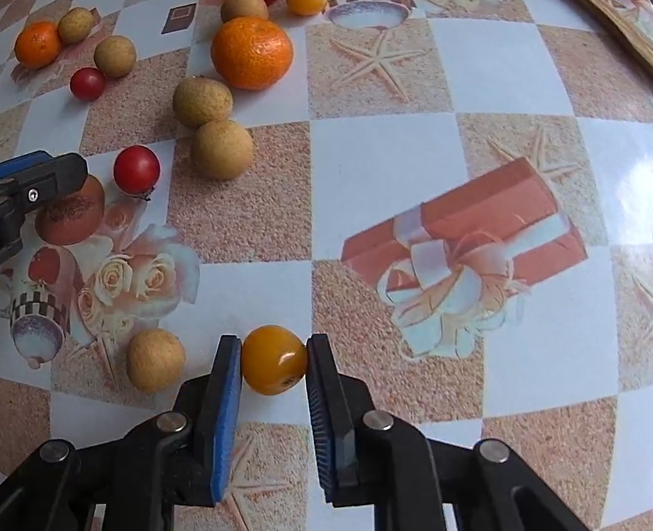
<question>How far does the spot at pixel (361,412) lie from the point of view of this shot? Tell me briefly.</question>
<answer>About 0.086 m.</answer>
<question>How far into the scene is the spot at pixel (249,341), counting from the camera? Tell me briefly.</question>
<answer>It's roughly 0.117 m from the lens.</answer>
<question>Give me the depth of the spot at pixel (45,103). Tell me briefly.</question>
<answer>The camera is 0.193 m from the spot at pixel (45,103).</answer>
<question>Quick one: depth of the spot at pixel (387,355)? Tell me briefly.</question>
<answer>It's about 0.141 m away.</answer>
<question>Pick the farther one: the spot at pixel (154,105) or the spot at pixel (166,475). Tell me briefly.</question>
<answer>Probably the spot at pixel (154,105).</answer>
<question>Where along the depth axis is the spot at pixel (594,219), counting from the camera? Tell me briefly.</question>
<answer>Close to 0.141 m.</answer>
<question>What's the 3D distance the spot at pixel (154,105) to the spot at pixel (594,219)? Tell me briefly.</question>
<answer>It comes to 0.221 m.</answer>
